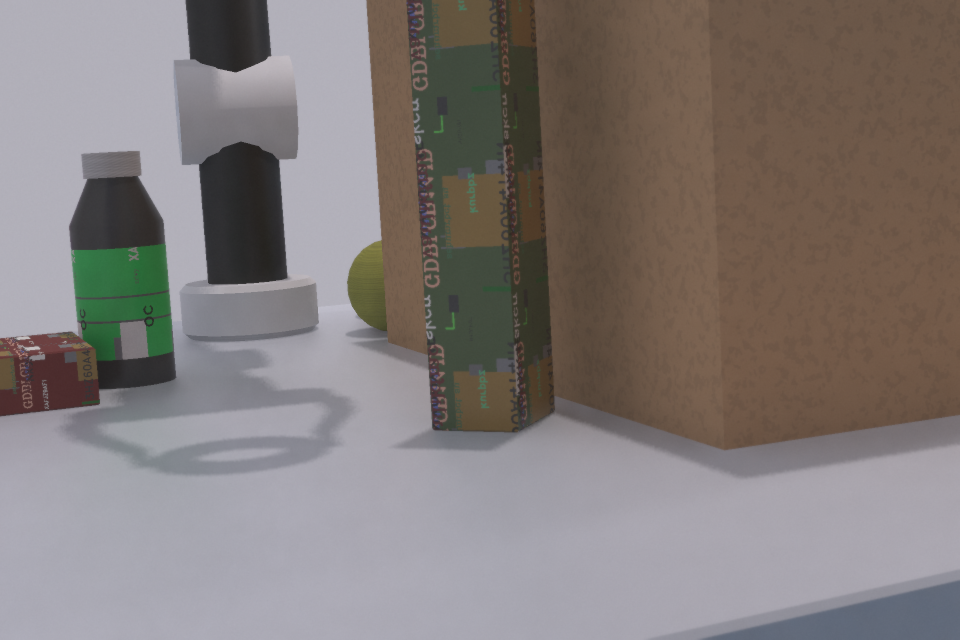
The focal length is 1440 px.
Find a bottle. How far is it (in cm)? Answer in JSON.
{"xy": [121, 274], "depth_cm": 74.2}
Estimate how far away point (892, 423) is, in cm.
54.9
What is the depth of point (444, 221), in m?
0.57
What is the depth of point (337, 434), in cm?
59.2
